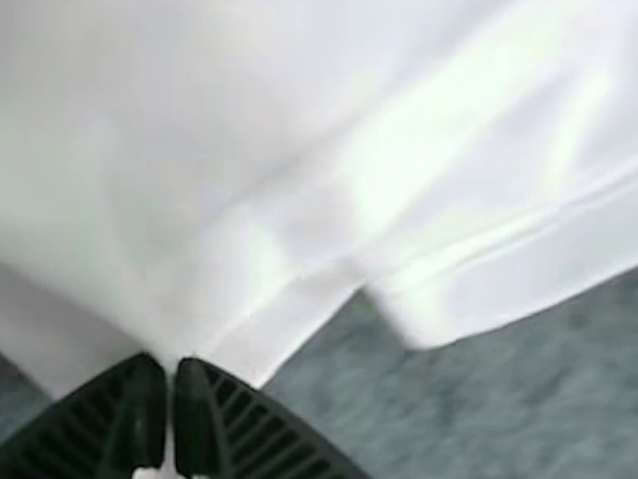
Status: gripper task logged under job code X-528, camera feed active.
Can you tell if the white shirt at (219, 141) is more than 300 millimeters away from the camera? (yes/no)
No.
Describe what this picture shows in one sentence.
Two black ribbed gripper fingers meet at the edge of a hemmed white cloth lying over a mottled grey-green surface.
Looking at this photo, is the spot at (621, 218) or the spot at (118, 442) farther from where the picture was taken?
Between the spot at (621, 218) and the spot at (118, 442), the one lying at greater depth is the spot at (621, 218).
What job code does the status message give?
The job code is X-528.
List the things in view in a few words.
White cloth, black ribbed gripper fingers, grey-green surface
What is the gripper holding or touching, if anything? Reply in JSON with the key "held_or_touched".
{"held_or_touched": "white cloth"}
